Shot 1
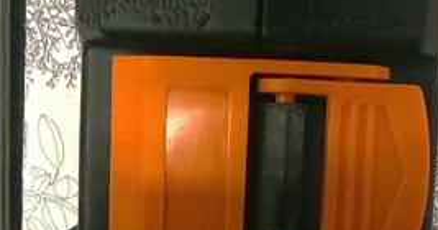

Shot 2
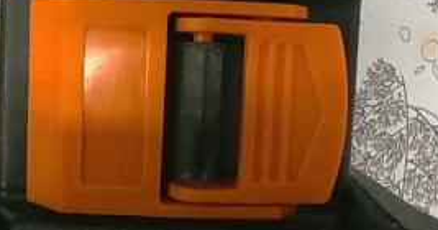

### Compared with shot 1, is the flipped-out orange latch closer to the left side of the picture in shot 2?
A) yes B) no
A

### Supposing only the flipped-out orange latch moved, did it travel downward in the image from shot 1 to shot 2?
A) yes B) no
B

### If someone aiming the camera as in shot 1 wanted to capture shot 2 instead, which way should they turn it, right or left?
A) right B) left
A

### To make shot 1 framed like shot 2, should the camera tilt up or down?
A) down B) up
A

